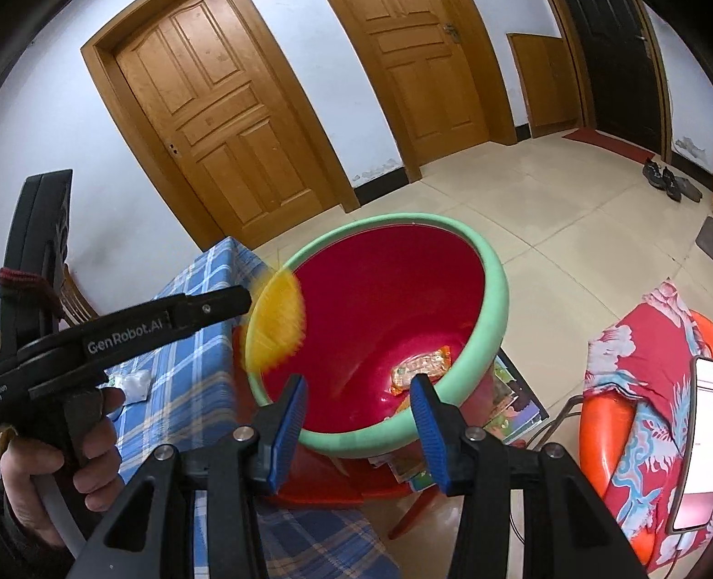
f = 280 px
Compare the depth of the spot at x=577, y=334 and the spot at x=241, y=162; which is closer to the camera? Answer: the spot at x=577, y=334
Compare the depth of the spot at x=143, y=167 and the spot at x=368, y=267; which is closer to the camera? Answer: the spot at x=368, y=267
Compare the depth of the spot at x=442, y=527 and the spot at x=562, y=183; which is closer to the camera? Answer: the spot at x=442, y=527
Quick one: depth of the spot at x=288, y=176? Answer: around 65.9 in
